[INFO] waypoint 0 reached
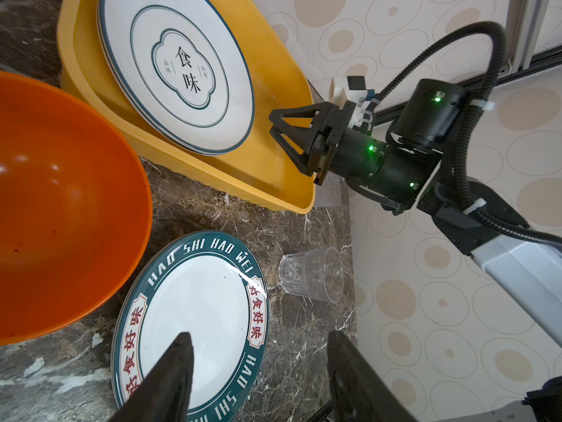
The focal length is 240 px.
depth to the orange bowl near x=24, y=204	12.8 cm
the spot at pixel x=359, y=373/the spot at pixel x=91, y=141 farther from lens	the spot at pixel x=91, y=141
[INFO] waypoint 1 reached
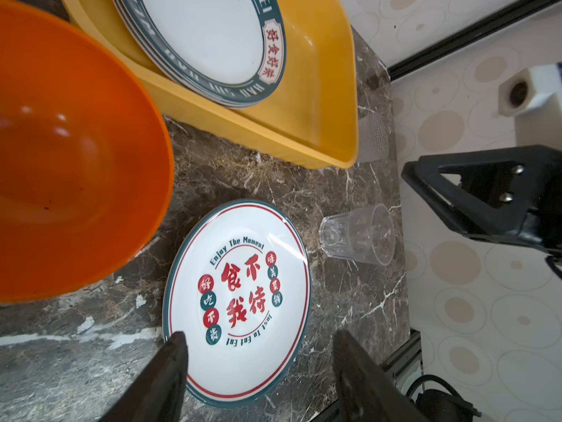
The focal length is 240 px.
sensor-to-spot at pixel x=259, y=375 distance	25.8 cm
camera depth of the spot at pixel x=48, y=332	15.2 cm
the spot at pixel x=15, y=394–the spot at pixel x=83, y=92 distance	18.5 cm
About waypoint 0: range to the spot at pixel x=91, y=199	14.9 cm
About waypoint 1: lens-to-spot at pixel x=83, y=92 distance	11.9 cm
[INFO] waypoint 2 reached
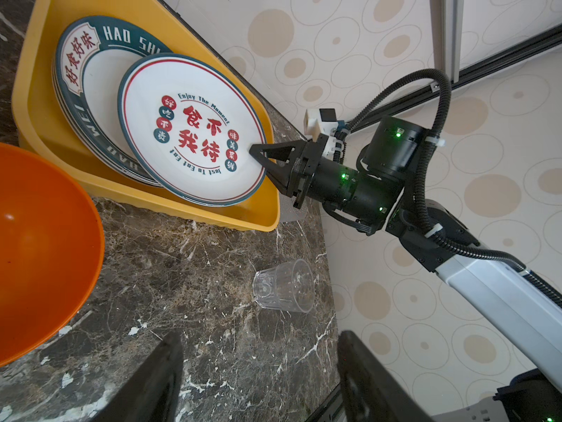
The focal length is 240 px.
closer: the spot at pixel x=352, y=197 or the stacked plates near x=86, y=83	the stacked plates near x=86, y=83
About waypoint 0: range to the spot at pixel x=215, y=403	25.6 cm
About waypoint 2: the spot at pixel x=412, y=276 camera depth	71.7 cm
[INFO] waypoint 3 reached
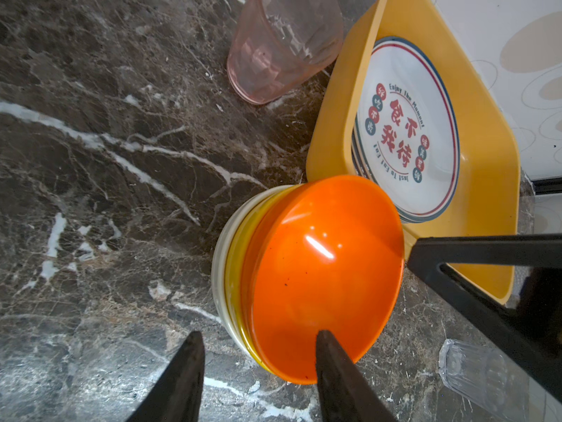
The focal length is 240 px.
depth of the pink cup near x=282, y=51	15.4 cm
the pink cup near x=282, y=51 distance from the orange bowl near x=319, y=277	14.9 cm
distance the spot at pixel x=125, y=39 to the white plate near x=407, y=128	31.1 cm
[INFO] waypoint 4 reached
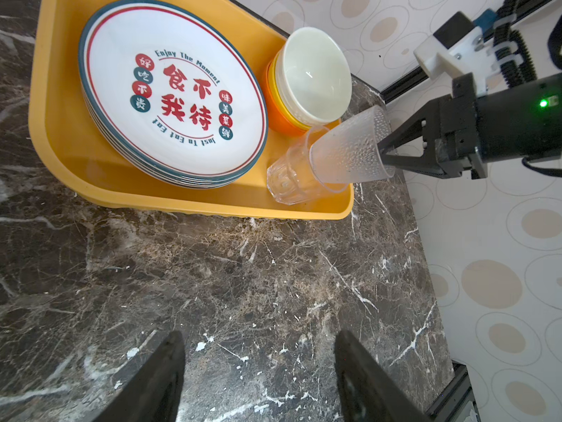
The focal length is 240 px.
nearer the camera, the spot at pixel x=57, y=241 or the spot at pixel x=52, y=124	the spot at pixel x=52, y=124
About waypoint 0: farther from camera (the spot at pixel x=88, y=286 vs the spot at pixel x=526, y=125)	the spot at pixel x=526, y=125
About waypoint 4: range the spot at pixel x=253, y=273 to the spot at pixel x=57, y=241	19.9 cm
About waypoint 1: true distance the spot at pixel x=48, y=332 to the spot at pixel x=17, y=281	10.0 cm
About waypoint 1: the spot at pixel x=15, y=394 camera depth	13.8 cm
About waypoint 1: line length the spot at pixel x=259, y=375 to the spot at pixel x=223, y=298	9.0 cm
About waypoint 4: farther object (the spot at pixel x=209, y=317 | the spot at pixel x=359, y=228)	the spot at pixel x=359, y=228
